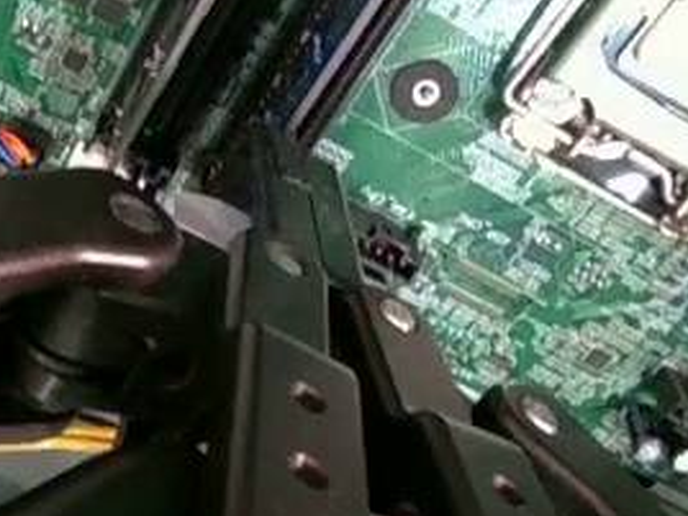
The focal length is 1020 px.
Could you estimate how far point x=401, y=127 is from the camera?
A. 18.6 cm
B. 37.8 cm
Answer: A. 18.6 cm
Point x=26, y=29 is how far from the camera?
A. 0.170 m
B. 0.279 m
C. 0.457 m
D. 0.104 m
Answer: A. 0.170 m
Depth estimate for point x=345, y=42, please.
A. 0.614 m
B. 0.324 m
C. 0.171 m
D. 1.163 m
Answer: C. 0.171 m
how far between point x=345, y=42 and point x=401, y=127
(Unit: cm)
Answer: 2.2 cm
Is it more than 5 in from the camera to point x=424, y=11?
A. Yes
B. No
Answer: A. Yes
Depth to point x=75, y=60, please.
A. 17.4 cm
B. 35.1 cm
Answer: A. 17.4 cm
